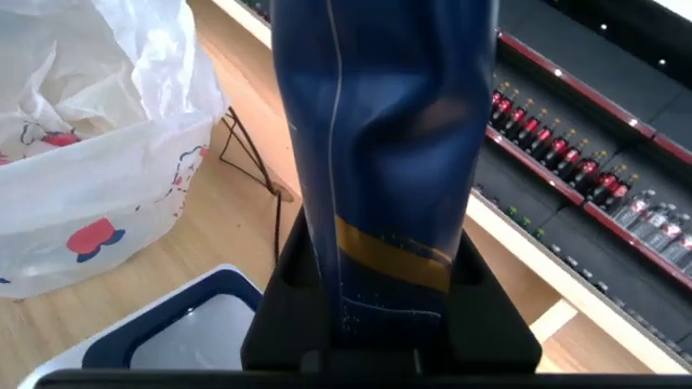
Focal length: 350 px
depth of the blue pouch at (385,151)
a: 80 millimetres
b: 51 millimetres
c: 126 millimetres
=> b
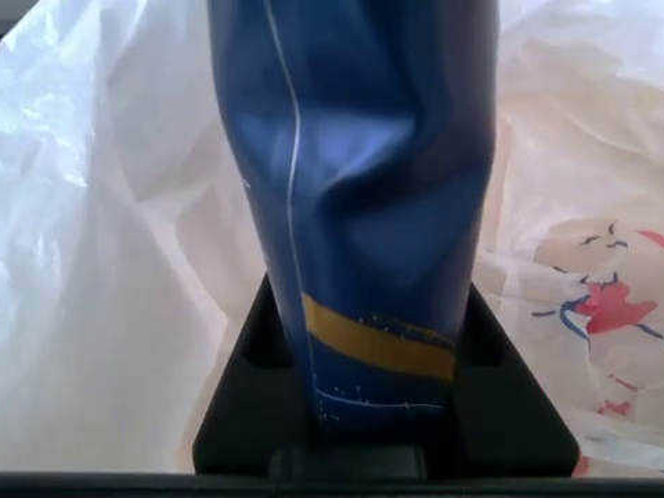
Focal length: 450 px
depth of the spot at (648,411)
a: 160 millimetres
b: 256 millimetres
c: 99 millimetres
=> a
